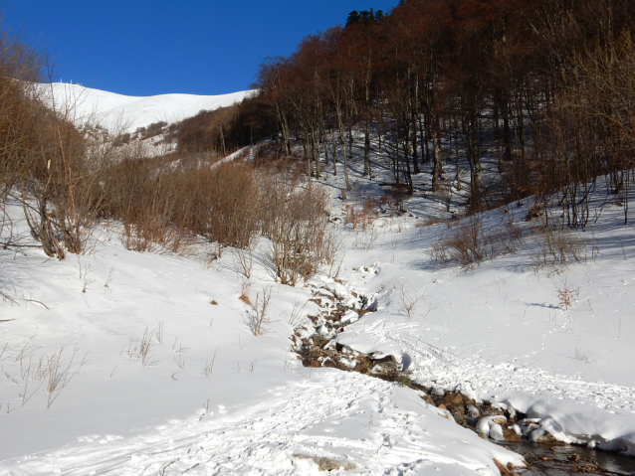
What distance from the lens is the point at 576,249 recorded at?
9.76 m

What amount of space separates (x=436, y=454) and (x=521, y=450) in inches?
74.7

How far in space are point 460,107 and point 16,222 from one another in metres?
21.7

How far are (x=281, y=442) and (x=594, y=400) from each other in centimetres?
442

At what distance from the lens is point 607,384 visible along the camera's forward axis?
5.66 metres

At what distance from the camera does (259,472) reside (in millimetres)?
3158

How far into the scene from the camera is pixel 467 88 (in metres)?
22.3

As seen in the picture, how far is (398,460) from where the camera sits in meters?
3.60

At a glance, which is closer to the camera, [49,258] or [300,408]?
[300,408]

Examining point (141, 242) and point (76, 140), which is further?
point (141, 242)

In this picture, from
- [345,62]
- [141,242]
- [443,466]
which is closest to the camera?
[443,466]

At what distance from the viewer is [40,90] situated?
8016 mm

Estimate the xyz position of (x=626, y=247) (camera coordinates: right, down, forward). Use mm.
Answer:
(7321, 236, 9312)

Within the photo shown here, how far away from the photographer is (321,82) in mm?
27766

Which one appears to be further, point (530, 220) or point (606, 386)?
point (530, 220)

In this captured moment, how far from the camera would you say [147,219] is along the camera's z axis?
440 inches

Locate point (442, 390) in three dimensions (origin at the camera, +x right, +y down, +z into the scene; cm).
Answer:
(199, 243, 627)

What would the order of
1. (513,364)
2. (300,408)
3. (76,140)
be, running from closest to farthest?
(300,408), (513,364), (76,140)

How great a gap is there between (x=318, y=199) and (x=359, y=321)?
5.20 meters

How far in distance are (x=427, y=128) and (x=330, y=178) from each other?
7.43 metres

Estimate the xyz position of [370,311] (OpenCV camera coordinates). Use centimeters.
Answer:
(144, 198, 1059)

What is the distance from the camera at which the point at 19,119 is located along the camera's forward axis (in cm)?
701

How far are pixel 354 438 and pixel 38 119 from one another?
805 cm
